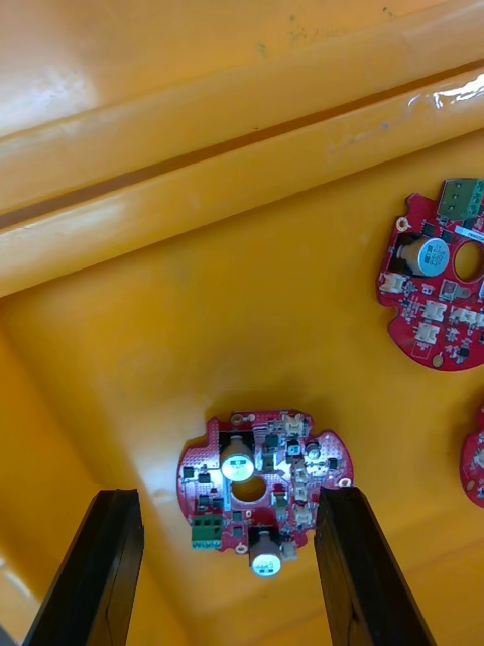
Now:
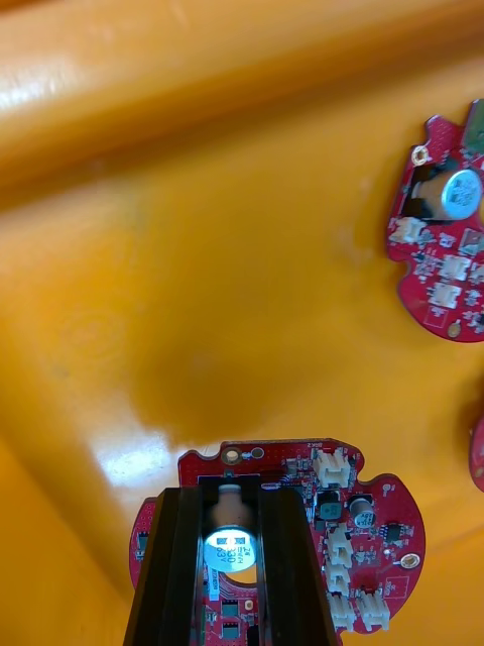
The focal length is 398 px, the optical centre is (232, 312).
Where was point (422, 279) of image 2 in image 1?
[408, 320]
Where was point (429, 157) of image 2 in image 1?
[409, 226]
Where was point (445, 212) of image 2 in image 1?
[421, 270]
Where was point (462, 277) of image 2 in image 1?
[440, 318]
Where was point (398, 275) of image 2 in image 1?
[390, 315]
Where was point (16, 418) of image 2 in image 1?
[83, 428]
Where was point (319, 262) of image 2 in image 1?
[324, 306]
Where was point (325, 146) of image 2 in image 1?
[327, 218]
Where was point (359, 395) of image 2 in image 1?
[361, 415]
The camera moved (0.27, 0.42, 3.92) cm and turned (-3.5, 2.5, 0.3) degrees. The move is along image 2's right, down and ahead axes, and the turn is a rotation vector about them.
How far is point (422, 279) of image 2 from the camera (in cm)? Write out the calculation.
Match in image 1: (408, 320)
Lens distortion: small
Without the rotation = (408, 320) rotated by (3.5, -2.5, -0.3) degrees = (388, 295)
Shift in x = 388 - 422 = -34 px
Pixels from centre = 388 - 232 = 156 px
Depth = (focal length * move right - pixels from centre * move ahead) / shift = (398 * 0.27 - 156 * 3.92) / (-34) = (107.46 - 611.52) / (-34) = -504.06 / (-34) = 14.8 cm
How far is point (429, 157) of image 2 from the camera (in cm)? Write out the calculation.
Match in image 1: (409, 226)
Lens distortion: small
Without the rotation = (409, 226) rotated by (3.5, -2.5, -0.3) degrees = (391, 201)
Shift in y = 201 - 157 = 44 px
Pixels from centre = 201 - 312 = -111 px
Depth = (focal length * move down - pixels from centre * move ahead) / shift = (398 * 0.42 - (-111) * 3.92) / 44 = (167.16 - (-435.12)) / 44 = 602.28 / 44 = 13.7 cm
